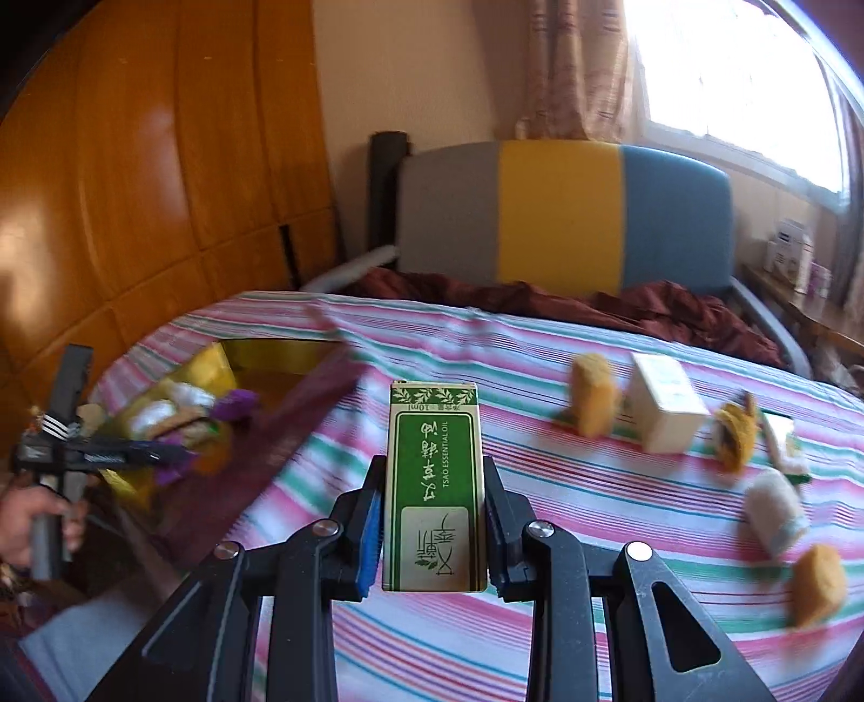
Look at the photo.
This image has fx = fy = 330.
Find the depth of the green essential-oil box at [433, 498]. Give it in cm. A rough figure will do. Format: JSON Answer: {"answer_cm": 9}
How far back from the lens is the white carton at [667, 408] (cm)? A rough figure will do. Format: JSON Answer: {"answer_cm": 22}
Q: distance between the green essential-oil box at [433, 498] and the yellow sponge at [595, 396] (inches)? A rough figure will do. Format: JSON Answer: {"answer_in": 8}
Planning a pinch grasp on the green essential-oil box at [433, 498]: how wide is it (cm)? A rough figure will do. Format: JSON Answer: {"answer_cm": 3}
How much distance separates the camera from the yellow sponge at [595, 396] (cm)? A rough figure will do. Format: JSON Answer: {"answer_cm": 24}
